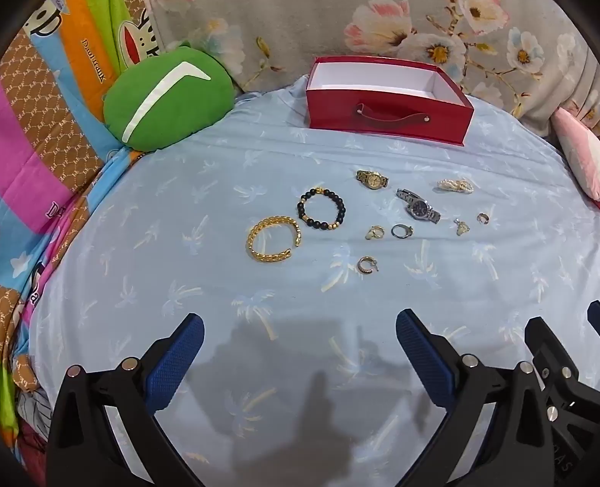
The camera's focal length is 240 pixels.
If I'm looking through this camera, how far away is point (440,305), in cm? Roughly 18.8 centimeters.
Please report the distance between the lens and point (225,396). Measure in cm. The depth is 15.9 centimeters.
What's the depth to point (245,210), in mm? Maybe 293 millimeters.
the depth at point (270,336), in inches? 7.5 inches, roughly.
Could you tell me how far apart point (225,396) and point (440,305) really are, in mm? About 208 millimeters.
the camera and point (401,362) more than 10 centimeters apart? yes
